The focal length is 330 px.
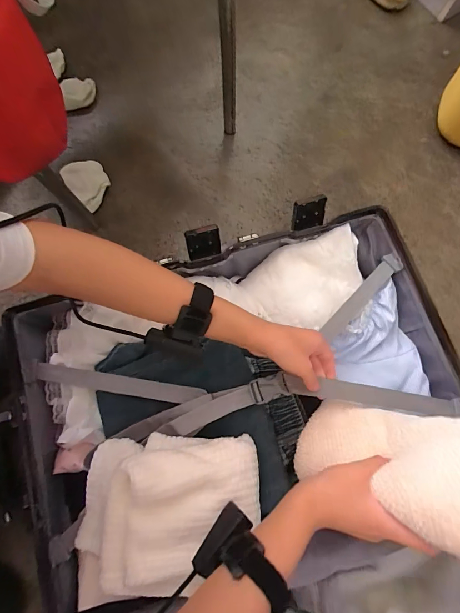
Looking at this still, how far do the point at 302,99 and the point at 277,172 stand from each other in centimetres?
19.9

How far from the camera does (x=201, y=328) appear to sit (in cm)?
36.2

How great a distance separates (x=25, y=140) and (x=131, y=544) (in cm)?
47.4

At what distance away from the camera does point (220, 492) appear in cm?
37.7

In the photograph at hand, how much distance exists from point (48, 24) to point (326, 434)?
989 millimetres

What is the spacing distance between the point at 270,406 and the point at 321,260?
9.41 inches

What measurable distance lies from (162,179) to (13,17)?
35.9cm

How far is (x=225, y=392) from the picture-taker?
17.62 inches

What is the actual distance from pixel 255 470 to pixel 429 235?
1.813 ft

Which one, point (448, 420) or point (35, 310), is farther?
point (35, 310)

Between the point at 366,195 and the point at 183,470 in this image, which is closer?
the point at 183,470

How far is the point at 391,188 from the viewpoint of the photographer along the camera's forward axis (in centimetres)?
67.7

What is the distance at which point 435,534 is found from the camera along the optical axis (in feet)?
0.932

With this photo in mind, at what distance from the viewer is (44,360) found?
19.62 inches

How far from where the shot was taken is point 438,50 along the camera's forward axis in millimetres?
756

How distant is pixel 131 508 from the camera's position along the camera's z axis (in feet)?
1.217

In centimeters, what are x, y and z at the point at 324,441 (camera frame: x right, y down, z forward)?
(11.8, 16.9, 40.8)

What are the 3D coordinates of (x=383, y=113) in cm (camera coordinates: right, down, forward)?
(33.9, -42.6, 72.1)

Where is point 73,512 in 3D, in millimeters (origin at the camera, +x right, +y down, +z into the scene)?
(-225, 296, 469)

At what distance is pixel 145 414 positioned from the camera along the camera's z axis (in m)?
0.449

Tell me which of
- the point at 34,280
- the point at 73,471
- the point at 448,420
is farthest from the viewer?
the point at 73,471

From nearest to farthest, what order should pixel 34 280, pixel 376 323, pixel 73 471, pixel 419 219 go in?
pixel 34 280
pixel 73 471
pixel 376 323
pixel 419 219

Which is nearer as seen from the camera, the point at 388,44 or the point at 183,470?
the point at 183,470
